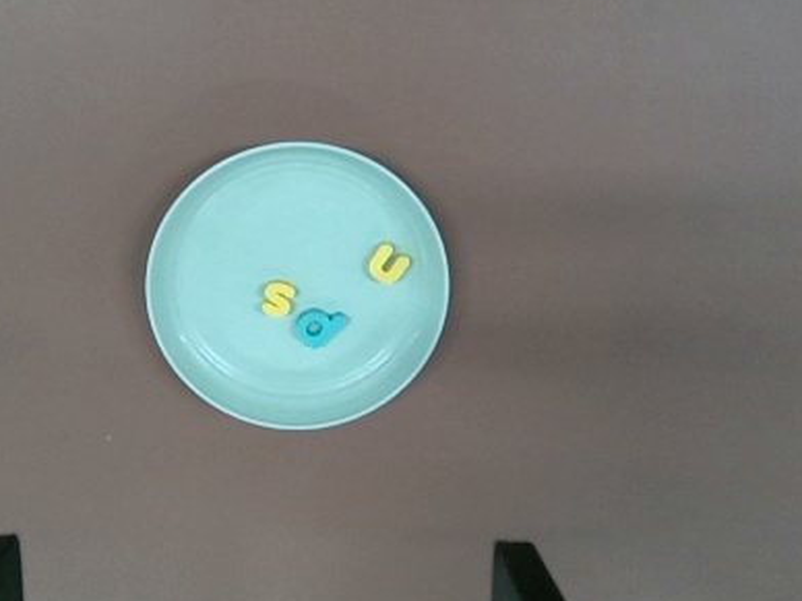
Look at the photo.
Could a parallel gripper set to 13 centimetres close around the blue plate located at <300, 213>? (Y/N) Answer: N
